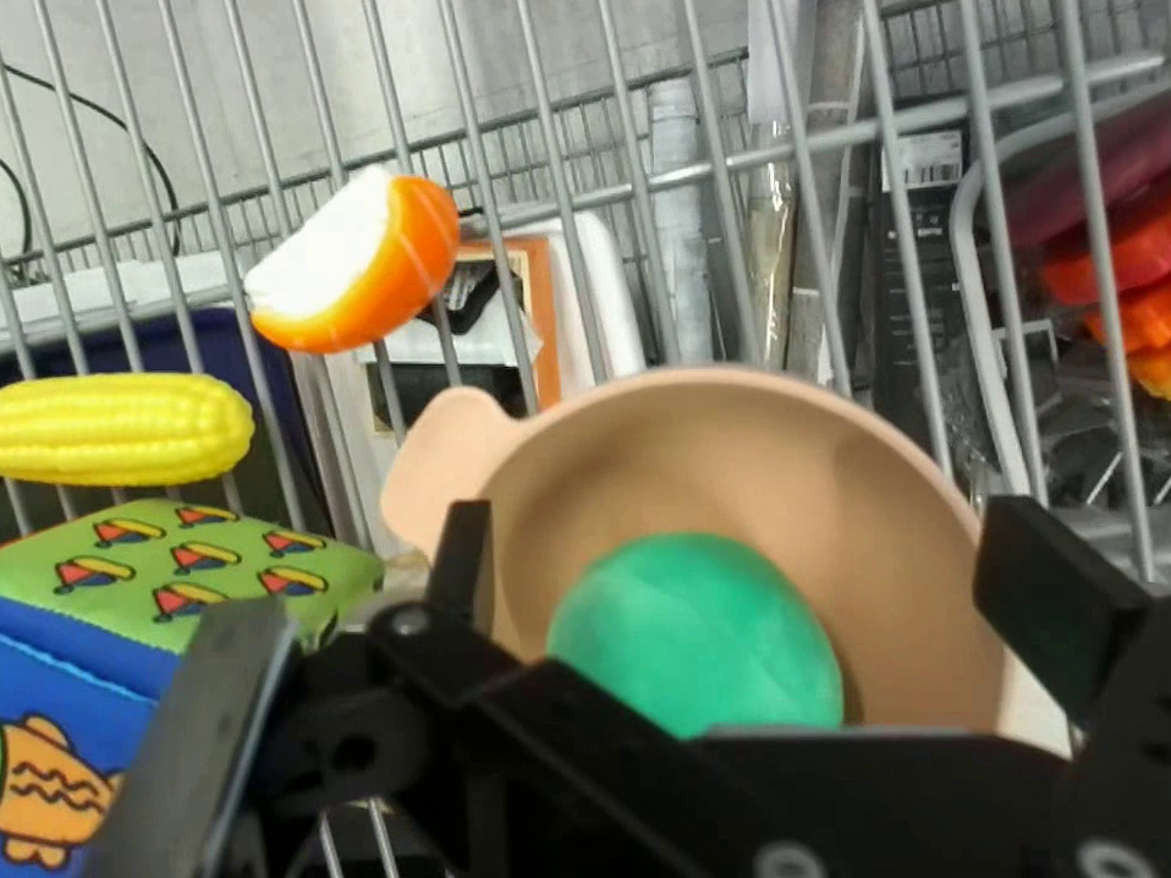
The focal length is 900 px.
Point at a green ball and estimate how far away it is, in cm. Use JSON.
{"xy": [686, 629], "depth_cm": 17.8}
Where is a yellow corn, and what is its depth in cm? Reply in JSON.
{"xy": [105, 429], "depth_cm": 23.9}
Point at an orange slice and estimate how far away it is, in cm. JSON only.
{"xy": [355, 274], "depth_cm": 21.3}
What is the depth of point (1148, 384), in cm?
56.3
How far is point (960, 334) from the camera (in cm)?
64.1
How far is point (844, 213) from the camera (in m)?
0.699
